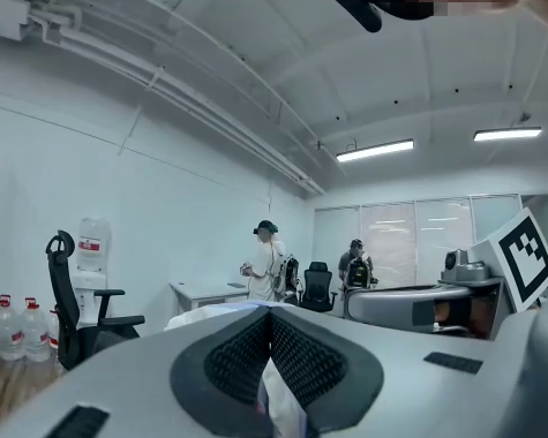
What is the distance between the camera and point 110,210? Give it in metres. ~1.24 meters
I need the actual distance from point 136,273 to point 110,210, not the on-screen one. Give it in metres. ~0.67 meters
Give me the direct distance from point 375,261 to point 207,270. Give it in metres. ~2.84 meters
